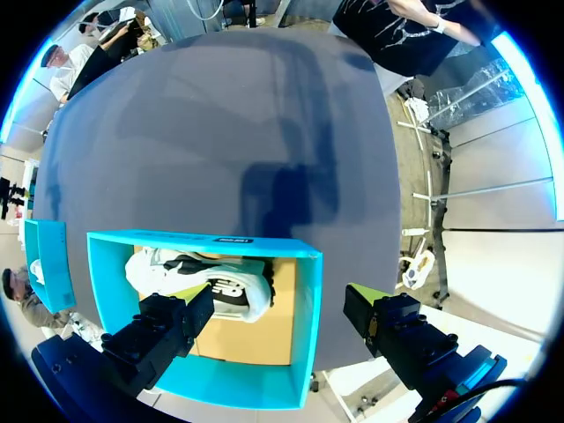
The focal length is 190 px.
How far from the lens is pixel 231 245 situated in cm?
21.6

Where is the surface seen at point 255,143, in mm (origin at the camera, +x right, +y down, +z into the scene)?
(-50, -142, 345)

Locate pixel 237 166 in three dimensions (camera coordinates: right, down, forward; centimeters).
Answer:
(-8.2, -9.3, 34.1)

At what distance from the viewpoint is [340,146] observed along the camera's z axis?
35.5cm

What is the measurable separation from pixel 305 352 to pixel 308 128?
0.403 metres

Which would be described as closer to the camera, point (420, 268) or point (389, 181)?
point (389, 181)

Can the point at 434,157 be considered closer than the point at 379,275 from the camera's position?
No

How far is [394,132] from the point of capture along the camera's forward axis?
116.1 centimetres

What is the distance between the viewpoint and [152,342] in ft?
0.134

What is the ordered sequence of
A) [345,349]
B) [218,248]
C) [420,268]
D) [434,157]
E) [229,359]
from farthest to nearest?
1. [434,157]
2. [420,268]
3. [345,349]
4. [229,359]
5. [218,248]

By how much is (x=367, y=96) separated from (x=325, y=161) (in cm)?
23.7

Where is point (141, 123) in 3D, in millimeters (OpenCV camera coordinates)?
(-353, -233, 331)

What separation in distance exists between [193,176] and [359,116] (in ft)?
1.270

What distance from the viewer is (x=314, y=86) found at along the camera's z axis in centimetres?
35.9

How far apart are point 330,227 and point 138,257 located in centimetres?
36.6

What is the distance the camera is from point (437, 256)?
1167 millimetres

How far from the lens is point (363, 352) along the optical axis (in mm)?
344

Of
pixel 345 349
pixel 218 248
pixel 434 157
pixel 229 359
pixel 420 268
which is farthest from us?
pixel 434 157

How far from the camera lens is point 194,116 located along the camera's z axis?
340 millimetres

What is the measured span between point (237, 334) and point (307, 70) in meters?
0.628

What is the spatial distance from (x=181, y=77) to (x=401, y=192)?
4.621 feet

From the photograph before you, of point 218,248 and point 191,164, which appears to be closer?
point 218,248

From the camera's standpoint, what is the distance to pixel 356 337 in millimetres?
344
